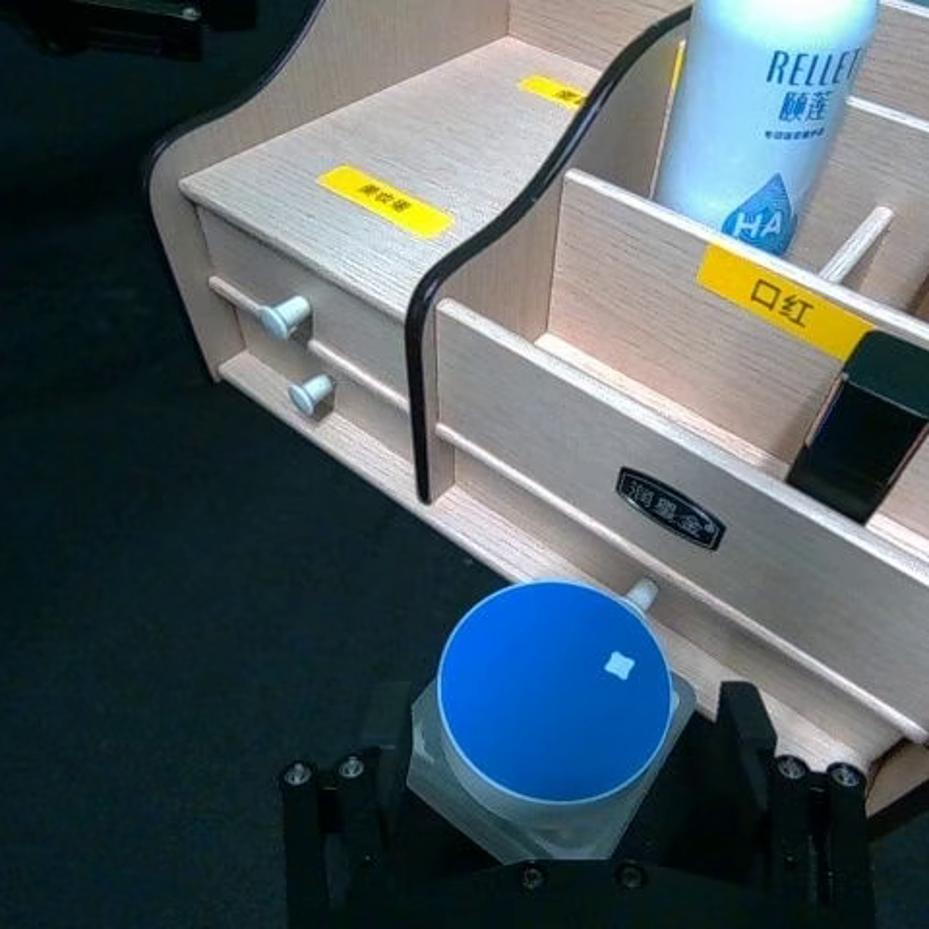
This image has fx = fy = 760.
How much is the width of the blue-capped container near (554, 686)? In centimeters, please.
Approx. 5.2 cm
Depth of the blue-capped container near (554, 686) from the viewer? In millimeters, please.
Approx. 172 mm
